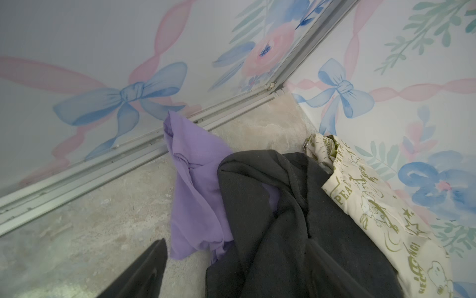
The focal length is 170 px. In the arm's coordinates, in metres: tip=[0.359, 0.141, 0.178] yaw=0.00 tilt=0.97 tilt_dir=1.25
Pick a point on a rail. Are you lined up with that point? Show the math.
Rail: at (103, 165)
Going straight down, the gripper lands at: (188, 242)
Offset right in the picture ≈ -0.121 m
Offset up in the picture ≈ 0.095 m
Picture right, in the arm's axes = (cos(yaw), sin(yaw)) = (cos(0.00), sin(0.00)) = (1.000, 0.000)
Picture up, in the arm's axes = (-sin(yaw), cos(yaw)) = (0.000, 1.000)
Move = offset right × picture right + offset up × picture up = -0.121 × (1.000, 0.000) + 0.095 × (0.000, 1.000) = (-0.121, 0.095) m
Target = tip + move = (0.359, 0.141) + (-0.121, 0.095) = (0.238, 0.236) m
Length of the move = √((-0.121)² + 0.095²) = 0.154 m
Lined up (within 0.02 m)? 0.154 ≥ 0.02, so no
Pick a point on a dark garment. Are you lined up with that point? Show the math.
Dark garment: at (283, 219)
Going straight down, the gripper lands at: (188, 242)
Offset right in the picture ≈ 0.105 m
Offset up in the picture ≈ 0.023 m
Picture right, in the arm's axes = (cos(yaw), sin(yaw)) = (cos(0.00), sin(0.00)) = (1.000, 0.000)
Picture up, in the arm's axes = (-sin(yaw), cos(yaw)) = (0.000, 1.000)
Move = offset right × picture right + offset up × picture up = 0.105 × (1.000, 0.000) + 0.023 × (0.000, 1.000) = (0.105, 0.023) m
Target = tip + move = (0.359, 0.141) + (0.105, 0.023) = (0.464, 0.164) m
Length of the move = √(0.105² + 0.023²) = 0.107 m
Lined up (within 0.02 m)? 0.107 ≥ 0.02, so no
